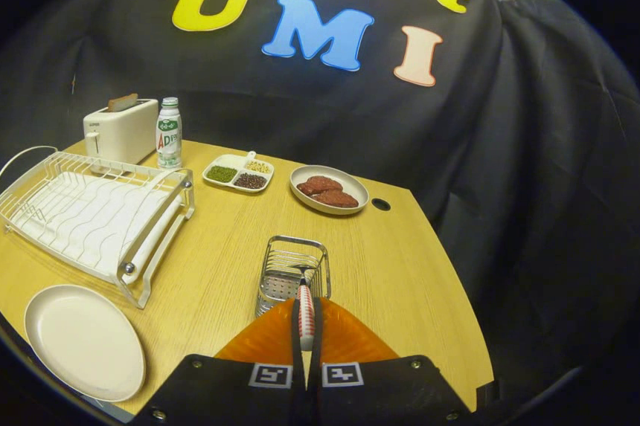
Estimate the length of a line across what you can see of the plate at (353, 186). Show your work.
Actual span ≈ 19.4 cm
Opposite edges: (290, 177), (366, 203)
Span in pixels = √((366 - 290)² + (203 - 177)²) = 80 px
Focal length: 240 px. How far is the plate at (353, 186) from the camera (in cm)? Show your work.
Depth = focal length × actual span / span in pixels = 240 × 19.4 / 80 = 58.2 cm
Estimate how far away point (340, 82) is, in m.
0.726
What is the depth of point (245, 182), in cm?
51.6
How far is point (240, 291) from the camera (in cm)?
28.9
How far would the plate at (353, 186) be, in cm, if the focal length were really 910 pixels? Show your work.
Depth = focal length × actual span / span in pixels = 910 × 19.4 / 80 = 220.7 cm
